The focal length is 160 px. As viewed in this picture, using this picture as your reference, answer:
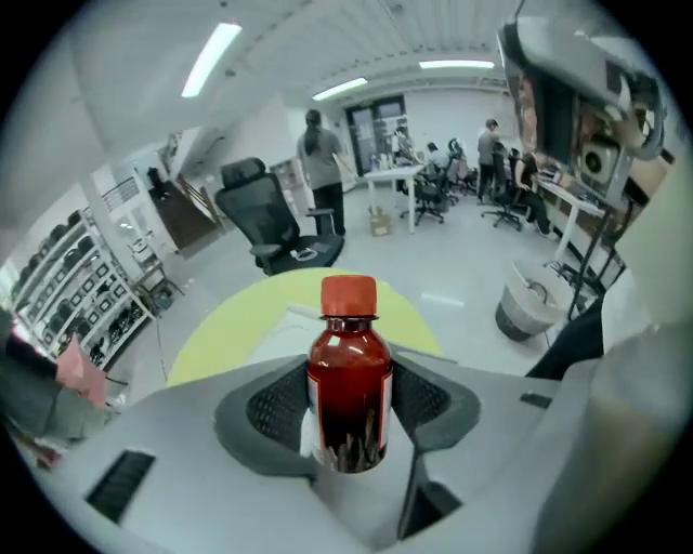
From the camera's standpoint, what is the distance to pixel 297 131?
2.623 metres

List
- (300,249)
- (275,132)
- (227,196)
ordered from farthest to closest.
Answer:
(275,132), (300,249), (227,196)

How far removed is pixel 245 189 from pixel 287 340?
109.7 centimetres

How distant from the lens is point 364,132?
4.030 m

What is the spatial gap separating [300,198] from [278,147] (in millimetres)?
1248

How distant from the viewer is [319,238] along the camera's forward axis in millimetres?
1205

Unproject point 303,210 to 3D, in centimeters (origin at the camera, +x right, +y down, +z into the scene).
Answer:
(-97.1, -150.9, 347.8)

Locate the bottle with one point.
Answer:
[350, 382]

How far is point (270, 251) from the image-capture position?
0.759 meters

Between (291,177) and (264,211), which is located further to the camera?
(291,177)

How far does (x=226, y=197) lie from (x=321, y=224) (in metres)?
0.680

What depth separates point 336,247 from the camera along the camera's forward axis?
1075 millimetres

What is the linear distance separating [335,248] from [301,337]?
88.6 centimetres

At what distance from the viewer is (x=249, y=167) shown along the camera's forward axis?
2.899 ft

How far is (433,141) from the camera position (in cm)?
329.7

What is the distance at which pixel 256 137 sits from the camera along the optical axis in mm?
2755

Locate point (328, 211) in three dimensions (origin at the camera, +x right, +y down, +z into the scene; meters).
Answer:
(-0.129, -0.466, 1.109)
